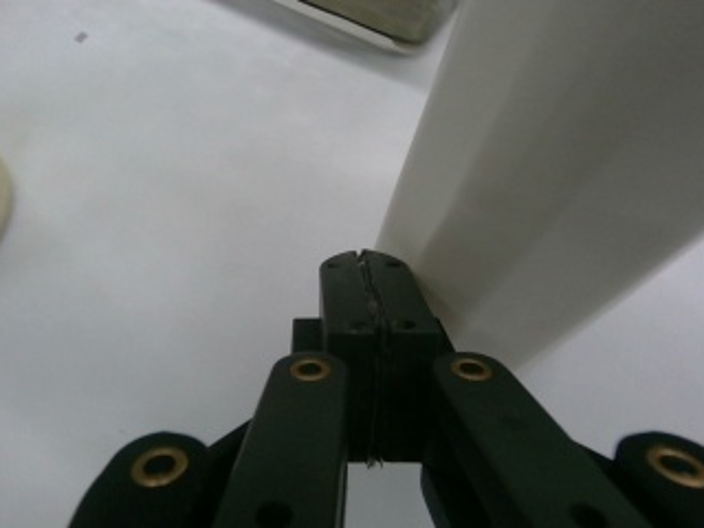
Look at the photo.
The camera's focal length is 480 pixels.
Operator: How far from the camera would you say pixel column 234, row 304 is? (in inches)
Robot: Pixel column 234, row 304 sits about 5.8 in away.
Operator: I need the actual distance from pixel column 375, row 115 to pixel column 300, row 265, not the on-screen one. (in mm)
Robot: roughly 76 mm
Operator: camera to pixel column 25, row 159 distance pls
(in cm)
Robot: Close to 16.5 cm.
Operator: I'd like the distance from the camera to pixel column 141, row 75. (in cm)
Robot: Maybe 19.2 cm.
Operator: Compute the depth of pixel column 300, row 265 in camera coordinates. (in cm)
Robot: It's 15.8 cm away.
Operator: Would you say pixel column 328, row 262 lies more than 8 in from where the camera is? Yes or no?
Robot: no
